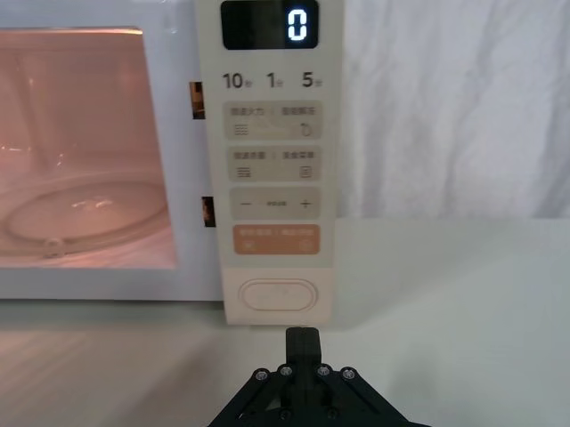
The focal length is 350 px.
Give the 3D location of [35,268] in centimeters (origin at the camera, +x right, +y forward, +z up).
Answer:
(-20.3, 28.3, -4.3)

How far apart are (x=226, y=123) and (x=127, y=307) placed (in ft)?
0.65

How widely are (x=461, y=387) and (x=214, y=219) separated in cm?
20.3

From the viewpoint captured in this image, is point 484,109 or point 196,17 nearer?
point 196,17

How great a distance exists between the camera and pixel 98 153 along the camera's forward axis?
478 millimetres

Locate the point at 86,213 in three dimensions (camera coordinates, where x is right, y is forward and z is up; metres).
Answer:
(-0.216, 0.381, 0.003)

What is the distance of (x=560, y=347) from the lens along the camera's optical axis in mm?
268

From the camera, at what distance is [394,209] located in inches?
22.34

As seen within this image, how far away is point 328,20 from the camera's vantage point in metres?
0.19

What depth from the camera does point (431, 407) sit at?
0.22 metres

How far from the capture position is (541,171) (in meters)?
0.52

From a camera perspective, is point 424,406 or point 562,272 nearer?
point 424,406

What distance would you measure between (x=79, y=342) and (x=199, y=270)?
0.11 metres

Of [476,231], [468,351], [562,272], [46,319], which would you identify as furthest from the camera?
[476,231]

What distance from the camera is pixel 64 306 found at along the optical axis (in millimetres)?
306

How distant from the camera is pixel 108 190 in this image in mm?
443

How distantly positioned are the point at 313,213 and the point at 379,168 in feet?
1.12

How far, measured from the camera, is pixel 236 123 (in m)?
0.21

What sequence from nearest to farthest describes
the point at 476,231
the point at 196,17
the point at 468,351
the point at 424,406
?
1. the point at 196,17
2. the point at 424,406
3. the point at 468,351
4. the point at 476,231

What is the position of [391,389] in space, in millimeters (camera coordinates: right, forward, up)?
(72, 234, -117)

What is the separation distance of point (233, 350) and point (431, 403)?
0.461 feet

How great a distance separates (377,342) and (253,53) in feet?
0.73

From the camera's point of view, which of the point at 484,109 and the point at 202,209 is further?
the point at 484,109
